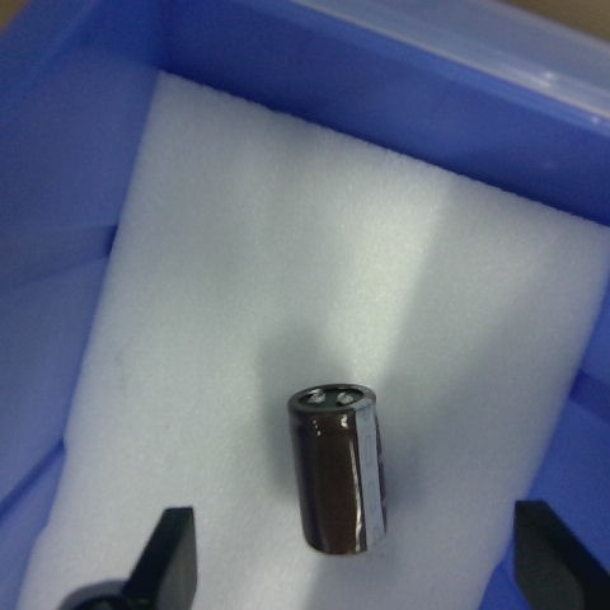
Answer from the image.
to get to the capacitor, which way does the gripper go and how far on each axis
left: 0.3cm / up: 1.5cm / forward: 4.3cm
